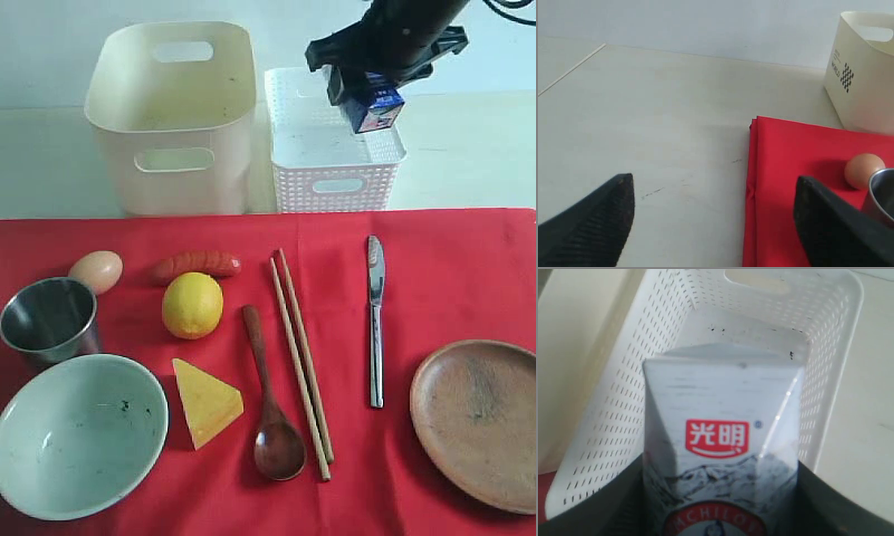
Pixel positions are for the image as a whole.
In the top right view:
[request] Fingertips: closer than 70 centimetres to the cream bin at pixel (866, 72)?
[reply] Yes.
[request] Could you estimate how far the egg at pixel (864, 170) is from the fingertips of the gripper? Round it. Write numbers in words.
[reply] Twenty-six centimetres.
